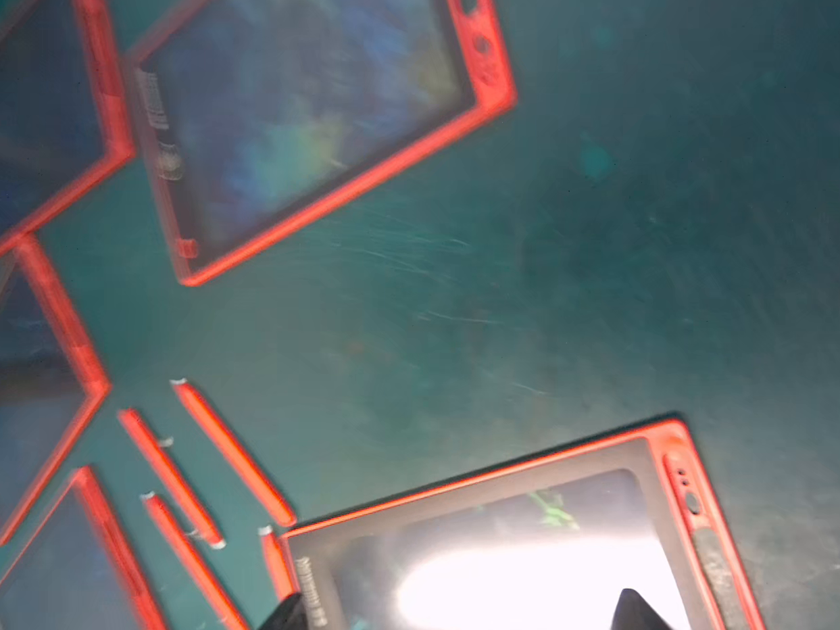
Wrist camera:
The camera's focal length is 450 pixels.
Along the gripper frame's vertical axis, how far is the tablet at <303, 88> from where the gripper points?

Up by 103mm

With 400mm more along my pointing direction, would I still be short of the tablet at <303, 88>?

No

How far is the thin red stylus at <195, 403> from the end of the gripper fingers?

Around 254mm

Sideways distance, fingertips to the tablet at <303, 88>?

Left by 81mm

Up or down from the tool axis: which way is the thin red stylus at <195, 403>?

Down

